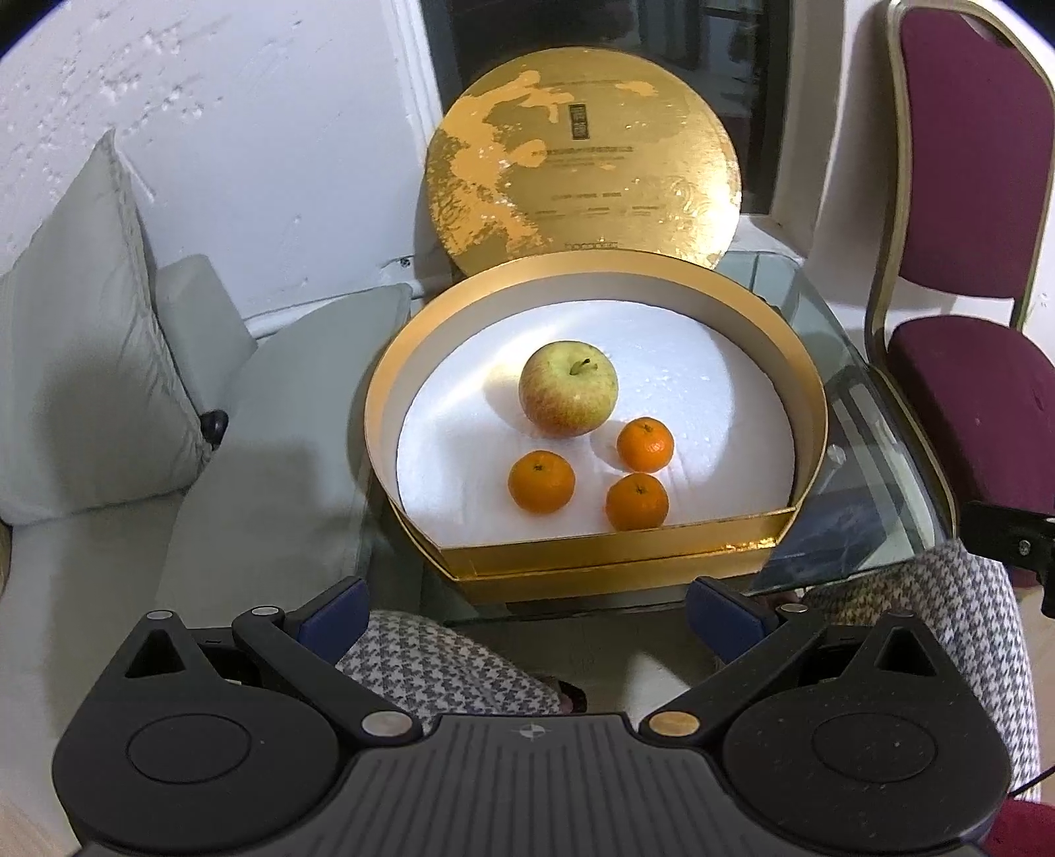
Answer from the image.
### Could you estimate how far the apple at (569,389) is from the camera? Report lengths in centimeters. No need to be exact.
36 cm

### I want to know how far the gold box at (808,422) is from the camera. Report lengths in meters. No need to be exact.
0.35 m

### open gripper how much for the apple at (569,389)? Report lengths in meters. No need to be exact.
0.08 m

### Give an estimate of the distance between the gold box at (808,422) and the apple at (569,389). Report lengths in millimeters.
195 mm

